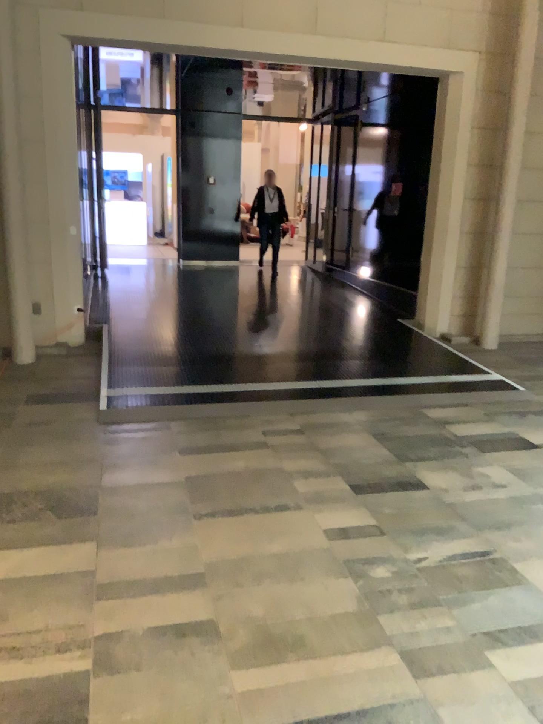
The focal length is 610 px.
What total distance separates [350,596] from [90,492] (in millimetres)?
1535

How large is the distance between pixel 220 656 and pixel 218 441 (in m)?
1.98

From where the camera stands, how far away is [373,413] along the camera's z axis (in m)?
4.67

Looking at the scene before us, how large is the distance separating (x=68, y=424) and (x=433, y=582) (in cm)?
271

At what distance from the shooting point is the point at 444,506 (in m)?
3.23

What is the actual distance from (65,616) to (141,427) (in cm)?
200

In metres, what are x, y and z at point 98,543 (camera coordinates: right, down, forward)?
(-0.80, 0.84, 2.77)

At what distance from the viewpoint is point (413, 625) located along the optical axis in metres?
2.31

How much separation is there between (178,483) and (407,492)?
1.28 metres

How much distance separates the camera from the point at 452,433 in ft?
14.1

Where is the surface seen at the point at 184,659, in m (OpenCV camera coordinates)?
(-0.31, 1.04, 2.10)

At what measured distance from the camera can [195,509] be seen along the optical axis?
3117mm

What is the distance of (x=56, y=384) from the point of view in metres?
4.98

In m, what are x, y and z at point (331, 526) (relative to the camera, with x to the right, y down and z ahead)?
(0.29, 0.82, 3.00)

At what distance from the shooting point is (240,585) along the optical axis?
8.23ft

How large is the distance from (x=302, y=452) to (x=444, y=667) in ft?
6.21

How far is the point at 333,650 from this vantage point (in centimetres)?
216

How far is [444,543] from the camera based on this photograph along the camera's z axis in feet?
9.43
